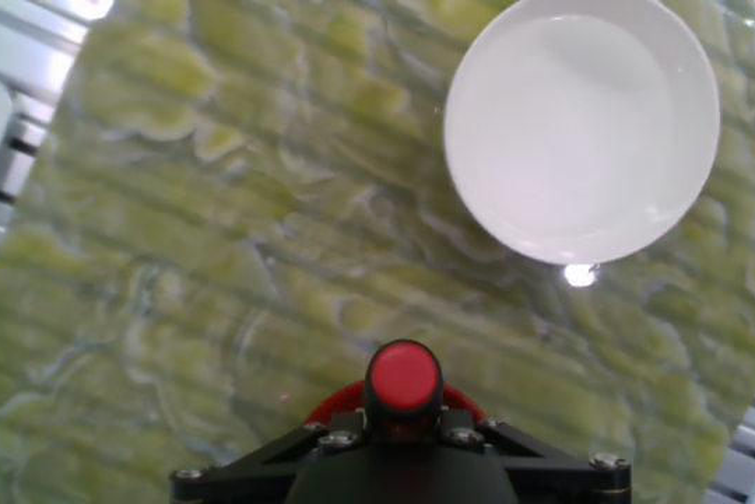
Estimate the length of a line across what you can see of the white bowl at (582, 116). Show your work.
Real size ≈ 18.1 cm
Edges: (445, 131), (717, 131)
Apparent size = 717 − 445 = 272 px
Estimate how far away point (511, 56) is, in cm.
45.1
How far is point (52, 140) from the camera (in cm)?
46.3
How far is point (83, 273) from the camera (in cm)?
47.6
